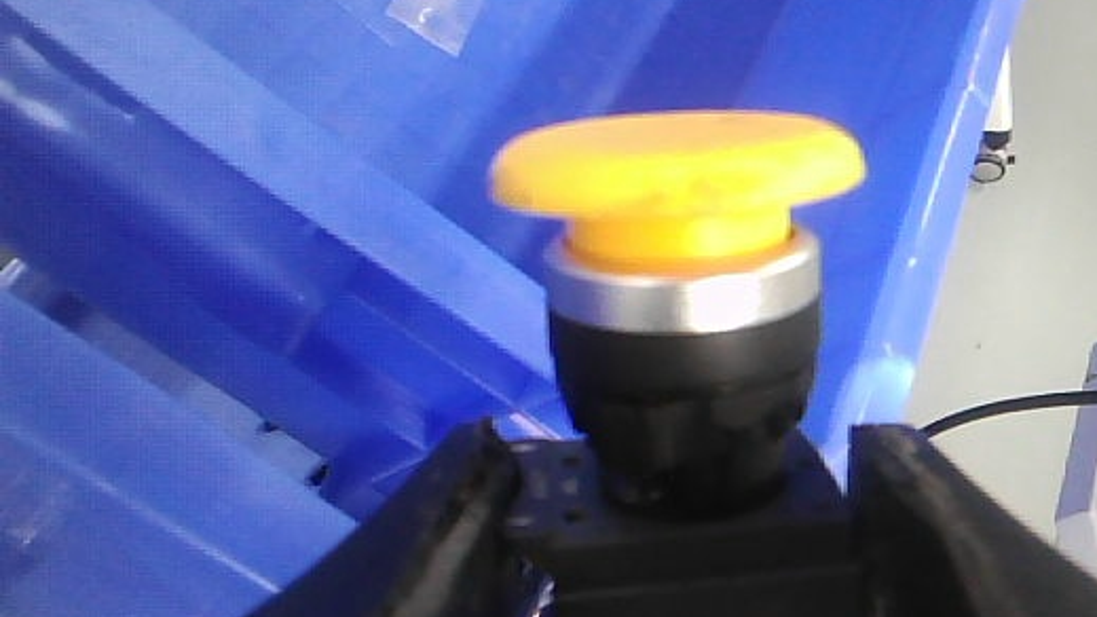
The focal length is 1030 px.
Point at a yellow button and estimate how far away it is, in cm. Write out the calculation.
Position in the image: (660, 191)
Opposite edges: (496, 196), (853, 186)
Span in pixels = √((853 - 496)² + (196 - 186)²) = 357 px
True span ≈ 3.5 cm
Distance = focal length × true span / span in pixels = 1030 × 3.5 / 357 = 10.1 cm
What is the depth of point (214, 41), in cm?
34.8
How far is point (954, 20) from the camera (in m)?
0.314
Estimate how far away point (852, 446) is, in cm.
11.5
